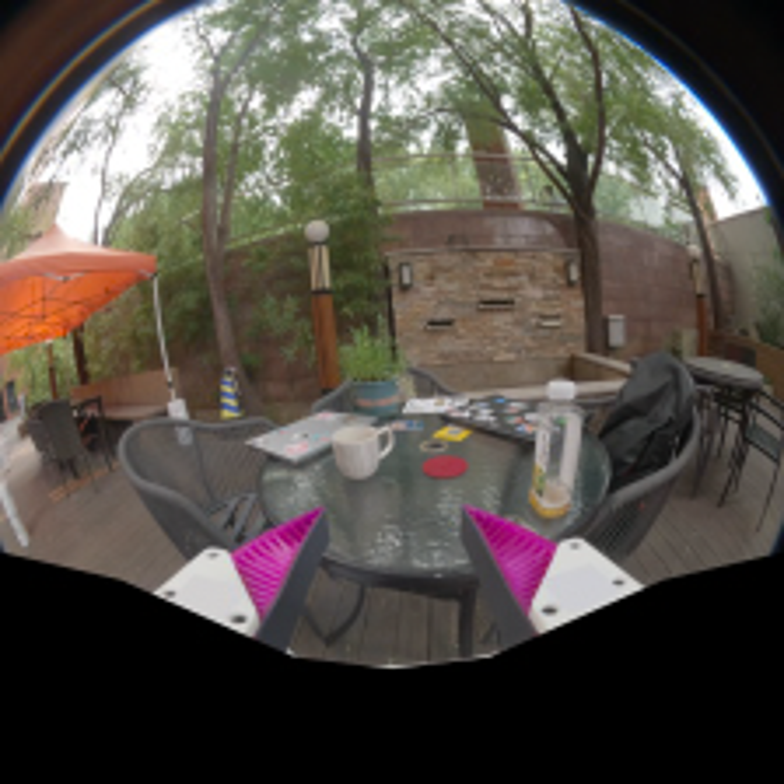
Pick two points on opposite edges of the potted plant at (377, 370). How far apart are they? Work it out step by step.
Physical span ≈ 16.6 cm
Endpoints: (349, 380), (402, 362)
Span in pixels = √((402 − 349)² + (380 − 362)²) = 56 px
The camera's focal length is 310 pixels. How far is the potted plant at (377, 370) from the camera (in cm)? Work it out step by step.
Distance = focal length × physical span / span in pixels = 310 × 16.6 / 56 = 91.9 cm
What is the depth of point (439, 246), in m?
3.095
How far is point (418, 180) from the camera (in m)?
2.908
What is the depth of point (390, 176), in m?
2.892
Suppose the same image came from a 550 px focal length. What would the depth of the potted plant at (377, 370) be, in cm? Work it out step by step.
Distance = focal length × physical span / span in pixels = 550 × 16.6 / 56 = 163.0 cm
